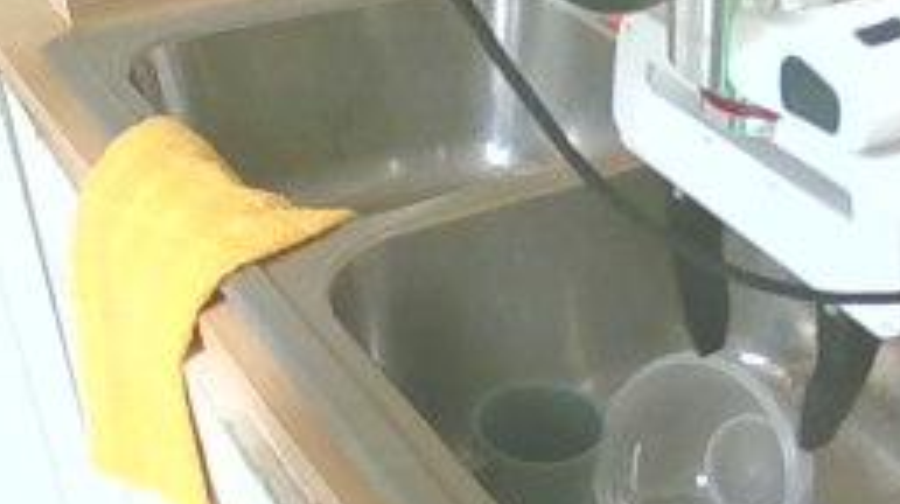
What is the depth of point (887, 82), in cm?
47.1
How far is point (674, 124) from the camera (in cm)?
60.1
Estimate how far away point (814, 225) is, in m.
0.535
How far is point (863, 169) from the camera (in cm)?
48.5
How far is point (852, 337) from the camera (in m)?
0.568
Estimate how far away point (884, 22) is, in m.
0.491
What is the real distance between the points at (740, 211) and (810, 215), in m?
0.048
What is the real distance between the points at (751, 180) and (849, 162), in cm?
7.8
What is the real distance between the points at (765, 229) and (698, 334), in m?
0.110
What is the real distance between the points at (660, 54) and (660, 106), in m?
0.025
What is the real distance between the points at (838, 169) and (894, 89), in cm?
4.9
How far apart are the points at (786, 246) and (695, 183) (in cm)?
6.4
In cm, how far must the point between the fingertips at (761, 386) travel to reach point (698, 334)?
4.2
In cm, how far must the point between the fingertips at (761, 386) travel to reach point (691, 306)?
5.1
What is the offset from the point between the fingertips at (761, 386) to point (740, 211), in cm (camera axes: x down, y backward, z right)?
-7.4, 7.1, -2.0
